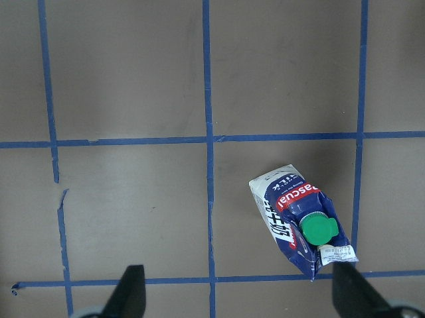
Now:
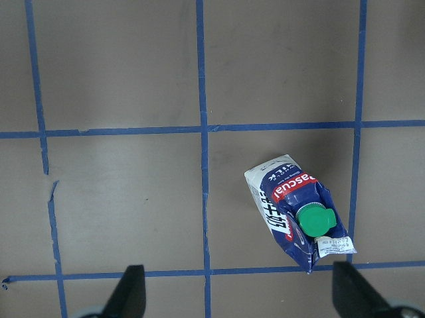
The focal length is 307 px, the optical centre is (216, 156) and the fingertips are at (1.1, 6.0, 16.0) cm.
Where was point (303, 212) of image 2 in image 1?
[306, 221]
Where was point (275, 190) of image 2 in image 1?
[279, 199]
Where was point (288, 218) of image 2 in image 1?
[292, 227]
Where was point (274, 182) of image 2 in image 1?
[278, 192]
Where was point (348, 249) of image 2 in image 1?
[350, 257]
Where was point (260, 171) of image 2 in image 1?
[264, 181]
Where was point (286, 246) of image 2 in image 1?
[290, 254]
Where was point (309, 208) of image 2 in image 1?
[312, 217]
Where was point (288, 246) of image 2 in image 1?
[292, 254]
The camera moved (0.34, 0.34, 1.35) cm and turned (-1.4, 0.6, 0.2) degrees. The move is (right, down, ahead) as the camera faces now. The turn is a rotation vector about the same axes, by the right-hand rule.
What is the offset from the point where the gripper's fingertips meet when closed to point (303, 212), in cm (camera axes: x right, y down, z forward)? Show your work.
In image 1: (306, 221)
Lens distortion: small
Corrected for the turn = (306, 221) rotated by (1.4, -0.6, -0.2) degrees = (302, 213)
Disparity in x = 302 - 303 = -1 px, too small to triangulate
Depth by eye ≈ 30.5 cm
Right of the camera = (x - centre x) · depth / focal length = (303 - 216) · 30.5 / 307 = 8.6 cm
Down from the camera = (y - centre y) · depth / focal length = (212 - 156) · 30.5 / 307 = 5.6 cm
Offset = (right, down, depth) - fingertips = (8.6, 5.6, 30.5) - (1.1, 6.0, 16.0) = (7.5, -0.4, 14.5) cm
Between the fingers? no
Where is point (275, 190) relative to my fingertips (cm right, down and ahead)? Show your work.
In image 1: (279, 199)
Lens distortion: small
Corrected for the turn = (279, 199) rotated by (1.4, -0.6, -0.2) degrees = (276, 191)
Disparity in x = 276 - 275 = 1 px, too small to triangulate
Depth by eye ≈ 32.9 cm
Right of the camera = (x - centre x) · depth / focal length = (275 - 216) · 32.9 / 307 = 6.3 cm
Down from the camera = (y - centre y) · depth / focal length = (190 - 156) · 32.9 / 307 = 3.6 cm
Offset = (right, down, depth) - fingertips = (6.3, 3.6, 32.9) - (1.1, 6.0, 16.0) = (5.2, -2.4, 16.9) cm
Between the fingers? no
